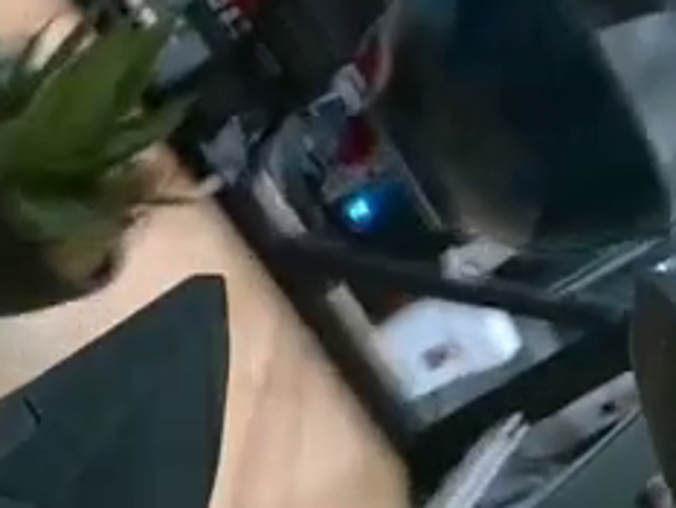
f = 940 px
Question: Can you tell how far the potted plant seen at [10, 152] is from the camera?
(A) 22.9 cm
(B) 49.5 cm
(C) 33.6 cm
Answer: (C)

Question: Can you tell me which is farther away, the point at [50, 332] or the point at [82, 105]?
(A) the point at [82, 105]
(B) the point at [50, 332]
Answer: (B)

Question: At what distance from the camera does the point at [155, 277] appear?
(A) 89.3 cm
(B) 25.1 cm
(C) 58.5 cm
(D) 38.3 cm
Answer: (C)

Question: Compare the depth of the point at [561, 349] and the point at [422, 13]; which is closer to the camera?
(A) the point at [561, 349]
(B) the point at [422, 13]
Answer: (B)

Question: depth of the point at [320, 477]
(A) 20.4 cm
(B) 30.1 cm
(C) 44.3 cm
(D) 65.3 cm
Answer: (D)

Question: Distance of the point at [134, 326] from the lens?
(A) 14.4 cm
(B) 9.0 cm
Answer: (B)

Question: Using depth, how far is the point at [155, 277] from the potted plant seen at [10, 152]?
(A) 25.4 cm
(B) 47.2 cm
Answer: (A)

